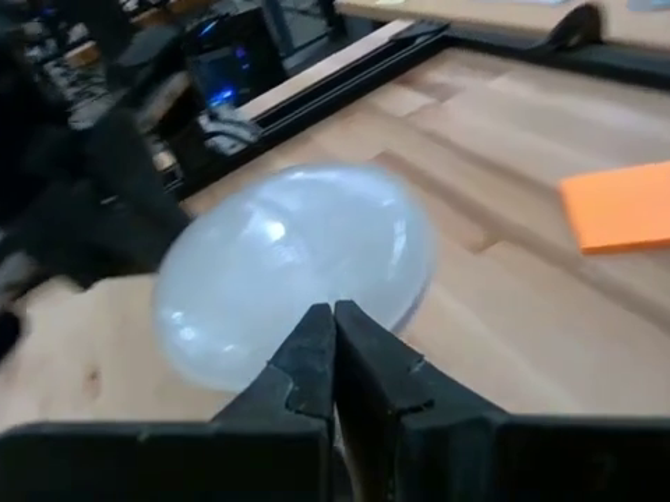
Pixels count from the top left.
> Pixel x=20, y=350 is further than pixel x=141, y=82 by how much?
roughly 21.4 cm
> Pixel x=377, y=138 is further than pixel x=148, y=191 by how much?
roughly 32.1 cm
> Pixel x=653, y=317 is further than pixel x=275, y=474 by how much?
roughly 23.4 cm
